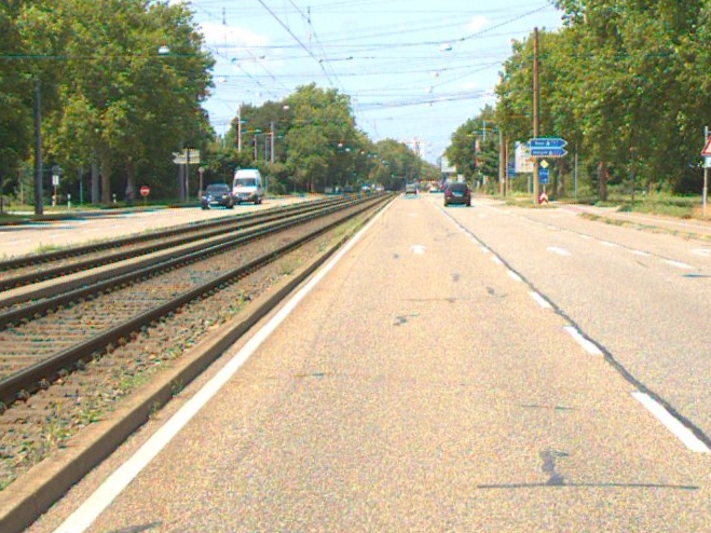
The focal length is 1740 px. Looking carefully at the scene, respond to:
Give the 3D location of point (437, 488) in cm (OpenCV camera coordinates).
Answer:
(44, 112, 933)

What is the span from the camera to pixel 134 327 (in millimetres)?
20129

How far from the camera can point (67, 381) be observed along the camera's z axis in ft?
46.3

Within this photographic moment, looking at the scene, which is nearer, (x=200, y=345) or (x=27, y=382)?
(x=27, y=382)

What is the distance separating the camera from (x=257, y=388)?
45.9 feet

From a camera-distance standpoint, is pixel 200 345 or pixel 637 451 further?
pixel 200 345

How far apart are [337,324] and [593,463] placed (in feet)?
33.2

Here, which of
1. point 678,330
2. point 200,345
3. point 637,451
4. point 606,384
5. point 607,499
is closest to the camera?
point 607,499

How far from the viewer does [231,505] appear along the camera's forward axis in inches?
351

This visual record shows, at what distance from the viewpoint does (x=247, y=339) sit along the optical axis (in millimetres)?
18010

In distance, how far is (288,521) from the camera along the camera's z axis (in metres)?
8.45

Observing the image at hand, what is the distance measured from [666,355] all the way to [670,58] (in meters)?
55.9

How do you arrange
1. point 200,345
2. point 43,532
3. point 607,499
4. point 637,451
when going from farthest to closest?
point 200,345 → point 637,451 → point 607,499 → point 43,532

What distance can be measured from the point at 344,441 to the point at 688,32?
2006 inches

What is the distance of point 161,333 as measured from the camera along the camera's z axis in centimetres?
1871

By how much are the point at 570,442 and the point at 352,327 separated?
362 inches

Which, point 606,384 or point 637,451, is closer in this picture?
point 637,451

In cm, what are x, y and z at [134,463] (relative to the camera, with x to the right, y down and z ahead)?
(-127, 108, 1022)

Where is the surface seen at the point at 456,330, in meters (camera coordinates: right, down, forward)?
(1.14, 0.68, 19.53)

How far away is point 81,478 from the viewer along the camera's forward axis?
30.2 feet

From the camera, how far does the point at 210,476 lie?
386 inches

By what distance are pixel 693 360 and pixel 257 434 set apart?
243 inches

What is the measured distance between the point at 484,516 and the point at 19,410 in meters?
4.84
